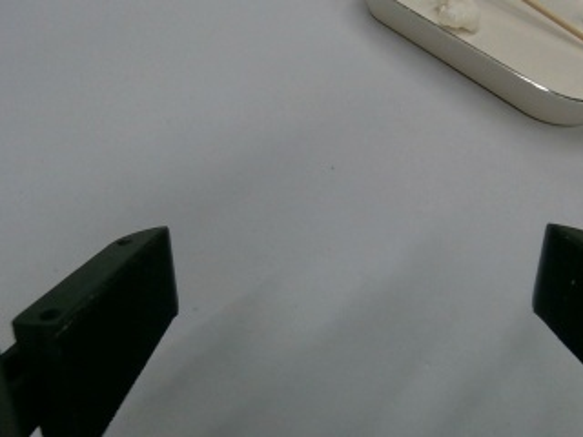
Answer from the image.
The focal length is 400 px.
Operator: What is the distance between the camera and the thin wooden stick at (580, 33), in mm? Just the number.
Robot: 199
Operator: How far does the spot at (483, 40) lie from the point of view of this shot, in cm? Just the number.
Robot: 19.9
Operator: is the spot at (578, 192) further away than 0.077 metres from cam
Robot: Yes
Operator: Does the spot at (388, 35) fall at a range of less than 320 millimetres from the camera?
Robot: Yes
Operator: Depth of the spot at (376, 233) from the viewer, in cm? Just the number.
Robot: 13.7
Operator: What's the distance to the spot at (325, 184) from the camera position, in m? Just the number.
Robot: 0.149
